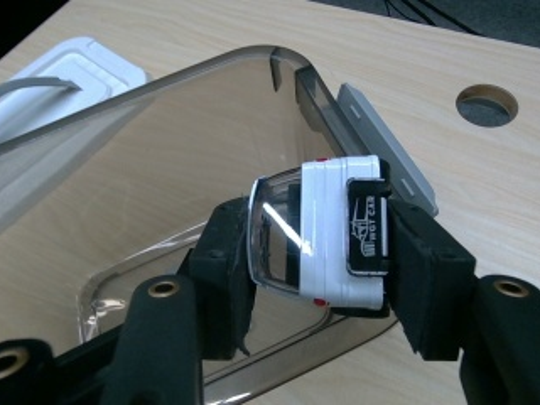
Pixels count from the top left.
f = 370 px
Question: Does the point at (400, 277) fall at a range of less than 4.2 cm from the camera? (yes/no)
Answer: No.

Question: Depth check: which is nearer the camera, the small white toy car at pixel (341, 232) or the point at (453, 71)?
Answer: small white toy car at pixel (341, 232)

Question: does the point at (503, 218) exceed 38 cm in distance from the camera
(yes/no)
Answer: No.

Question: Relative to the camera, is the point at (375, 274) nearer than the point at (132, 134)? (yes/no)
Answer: Yes.

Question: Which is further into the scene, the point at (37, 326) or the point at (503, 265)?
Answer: point at (37, 326)

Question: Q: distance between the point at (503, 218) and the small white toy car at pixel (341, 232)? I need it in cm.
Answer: 23.0

